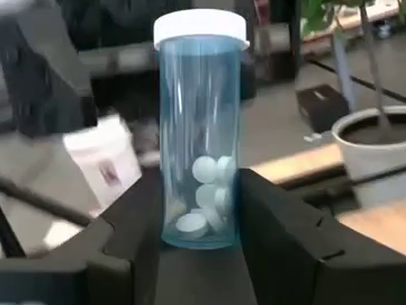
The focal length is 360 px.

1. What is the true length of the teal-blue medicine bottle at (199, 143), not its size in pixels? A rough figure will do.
About 58 millimeters
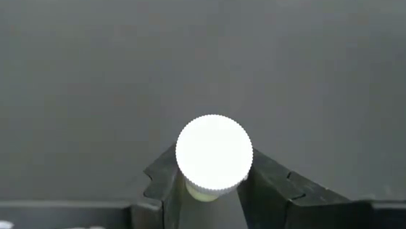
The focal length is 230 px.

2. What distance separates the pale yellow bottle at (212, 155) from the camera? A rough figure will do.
About 79 millimeters
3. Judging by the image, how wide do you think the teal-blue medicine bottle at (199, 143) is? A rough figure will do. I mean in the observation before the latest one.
About 21 millimeters
